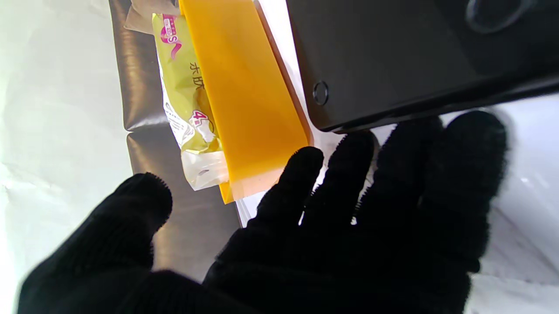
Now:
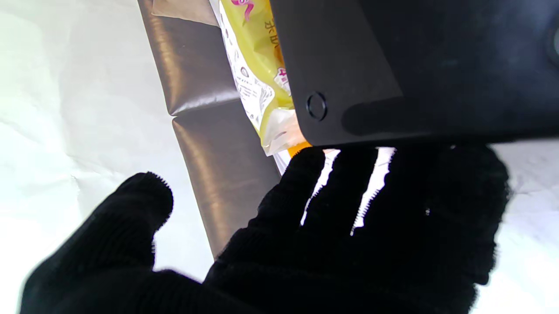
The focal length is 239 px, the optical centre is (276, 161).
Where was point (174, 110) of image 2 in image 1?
[130, 125]
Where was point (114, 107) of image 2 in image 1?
[65, 116]
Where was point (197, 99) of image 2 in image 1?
[157, 116]
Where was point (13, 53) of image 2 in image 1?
out of view
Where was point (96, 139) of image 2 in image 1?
[39, 148]
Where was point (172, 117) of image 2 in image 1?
[127, 132]
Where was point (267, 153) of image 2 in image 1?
[194, 188]
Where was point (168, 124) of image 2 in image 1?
[120, 141]
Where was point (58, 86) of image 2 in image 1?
[6, 89]
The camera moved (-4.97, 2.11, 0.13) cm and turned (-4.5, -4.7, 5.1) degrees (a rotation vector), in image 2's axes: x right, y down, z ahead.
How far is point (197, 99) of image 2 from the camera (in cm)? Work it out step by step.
In image 1: (157, 116)
Lens distortion: small
Corrected for the turn = (157, 116) rotated by (4.5, 4.7, -5.1) degrees = (175, 108)
Disparity in x = 175 - 197 = -22 px
Pixels from centre = 175 - 276 = -101 px
Depth = (focal length * move right - pixels from centre * move ahead) / disparity = (239 * (-4.97) - (-101) * 0.13) / (-22) = (-1187.83 - (-13.13)) / (-22) = -1174.7 / (-22) = 53.4 cm
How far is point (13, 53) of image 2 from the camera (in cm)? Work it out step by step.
In image 1: out of view, so can't triangulate
Estimated depth ≈ 45.9 cm
